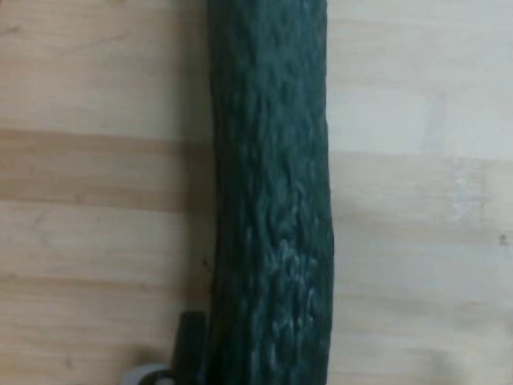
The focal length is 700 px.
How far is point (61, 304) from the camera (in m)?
0.218
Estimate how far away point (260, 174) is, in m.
0.170
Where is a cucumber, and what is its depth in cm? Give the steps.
Pixel: (270, 195)
Opposite edges: (216, 181), (328, 181)
Apparent size = 328 - 216 = 112 px
True size ~ 2.8 cm
Depth = focal length * true size / apparent size = 700 * 2.8 / 112 = 17.5 cm
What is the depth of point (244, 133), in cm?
17.4
